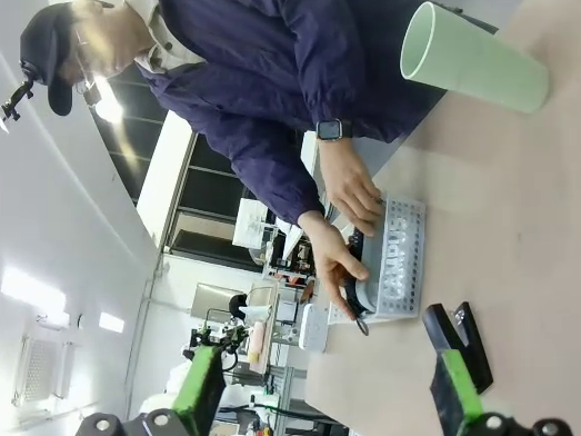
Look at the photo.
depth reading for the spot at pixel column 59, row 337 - 2985 mm
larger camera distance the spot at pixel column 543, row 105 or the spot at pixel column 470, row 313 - The spot at pixel column 470, row 313
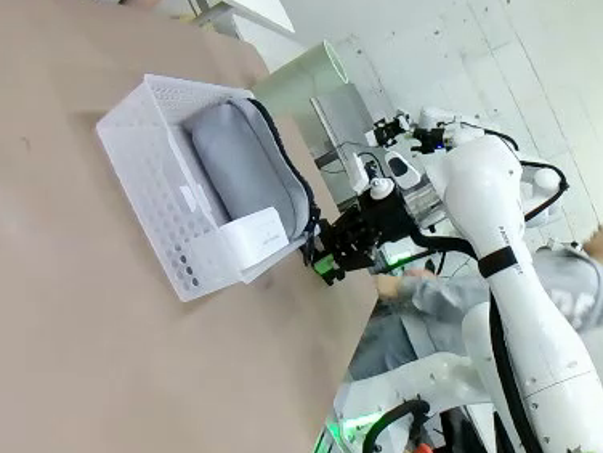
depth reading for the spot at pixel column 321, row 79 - 987 mm
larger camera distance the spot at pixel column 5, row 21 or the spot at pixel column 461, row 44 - The spot at pixel column 461, row 44
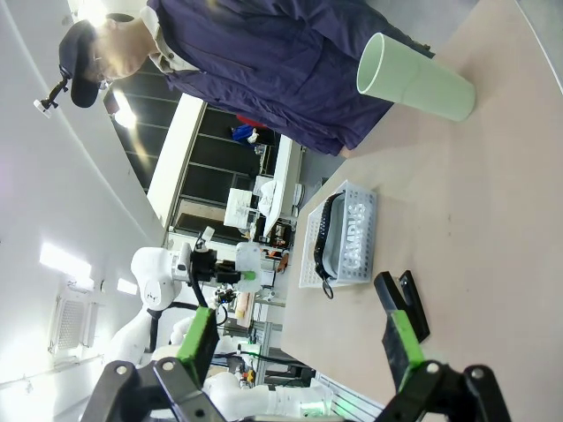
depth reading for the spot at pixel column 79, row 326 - 2721 mm
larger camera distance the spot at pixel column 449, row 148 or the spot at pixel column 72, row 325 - The spot at pixel column 72, row 325
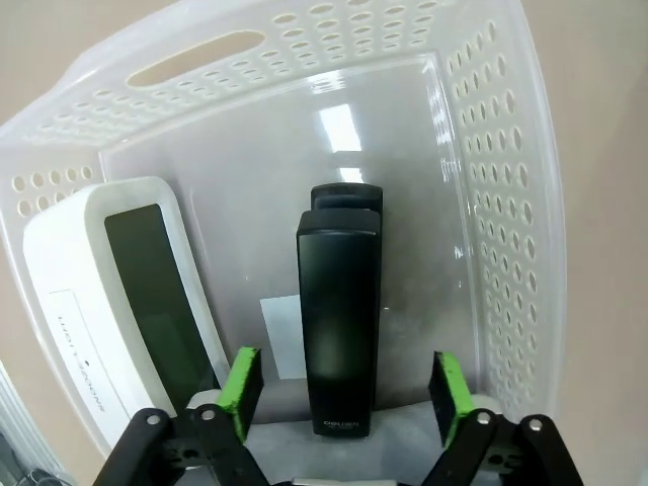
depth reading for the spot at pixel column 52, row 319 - 128 mm
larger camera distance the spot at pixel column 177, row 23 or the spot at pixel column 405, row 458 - The spot at pixel column 405, row 458
